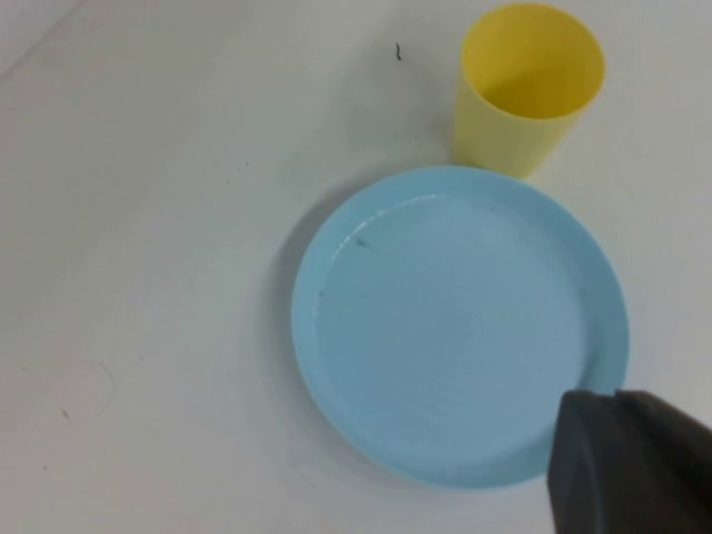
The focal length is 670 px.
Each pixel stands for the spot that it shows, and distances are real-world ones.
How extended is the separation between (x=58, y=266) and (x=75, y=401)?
8.9 centimetres

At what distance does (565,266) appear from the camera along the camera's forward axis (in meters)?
0.42

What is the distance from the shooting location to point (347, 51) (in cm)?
49.5

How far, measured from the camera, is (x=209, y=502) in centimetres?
36.5

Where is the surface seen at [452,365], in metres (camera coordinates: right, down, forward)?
(0.054, 0.053, 0.391)

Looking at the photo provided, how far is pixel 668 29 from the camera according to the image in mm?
510

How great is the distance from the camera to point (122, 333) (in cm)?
40.6

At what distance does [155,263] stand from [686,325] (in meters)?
0.33

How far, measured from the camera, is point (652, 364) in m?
0.40

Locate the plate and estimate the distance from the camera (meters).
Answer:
(456, 324), 0.402 meters

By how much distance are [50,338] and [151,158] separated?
5.32 inches

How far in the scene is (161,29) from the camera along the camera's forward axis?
1.660 ft

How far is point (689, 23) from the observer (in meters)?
0.51

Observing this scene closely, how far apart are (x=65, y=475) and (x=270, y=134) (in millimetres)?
247

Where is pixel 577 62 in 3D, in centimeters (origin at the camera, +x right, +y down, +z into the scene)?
(12.7, -12.2, 39.5)
